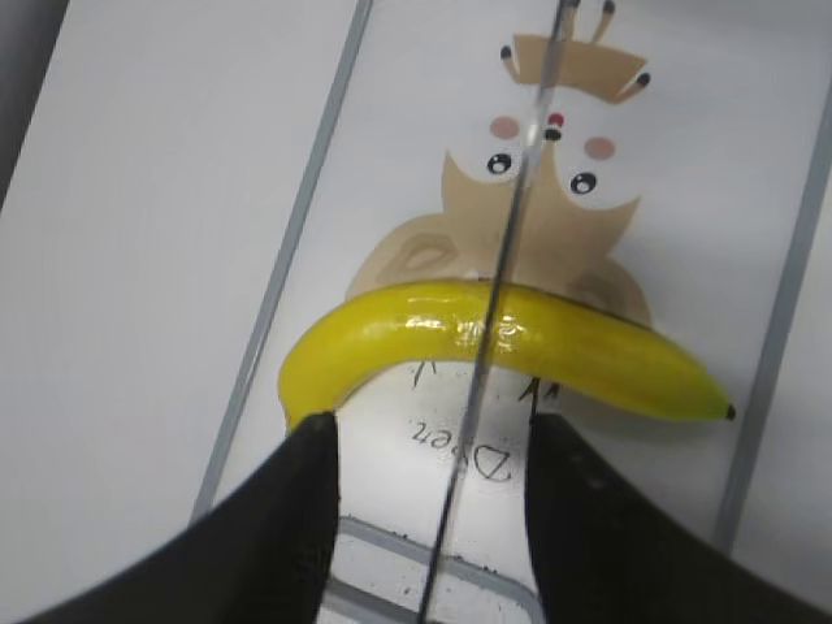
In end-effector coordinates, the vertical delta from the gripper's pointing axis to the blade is 3 centimeters up.
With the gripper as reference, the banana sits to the right.
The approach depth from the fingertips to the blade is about 19 centimeters.
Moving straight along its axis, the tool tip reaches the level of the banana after 11 centimeters.
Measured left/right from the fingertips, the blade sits 5 centimeters to the right.
